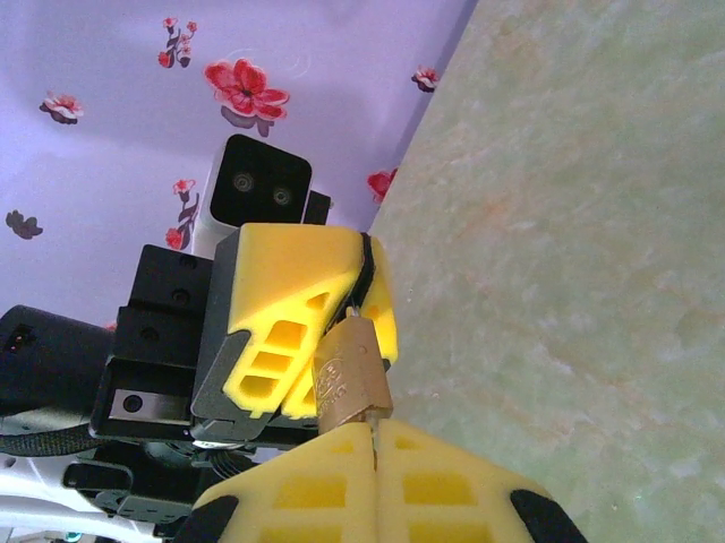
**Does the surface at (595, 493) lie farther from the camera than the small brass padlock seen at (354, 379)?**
Yes.

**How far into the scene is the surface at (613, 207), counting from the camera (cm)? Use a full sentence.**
The surface at (613, 207) sits 28 cm from the camera.

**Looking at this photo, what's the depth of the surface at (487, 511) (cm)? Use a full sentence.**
From the lens, the surface at (487, 511) is about 6 cm away.

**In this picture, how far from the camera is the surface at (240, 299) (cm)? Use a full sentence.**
The depth of the surface at (240, 299) is 12 cm.

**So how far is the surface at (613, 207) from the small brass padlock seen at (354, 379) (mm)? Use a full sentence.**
In the real scene, the surface at (613, 207) and the small brass padlock seen at (354, 379) are separated by 251 mm, point to point.

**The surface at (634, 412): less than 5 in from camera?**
No.

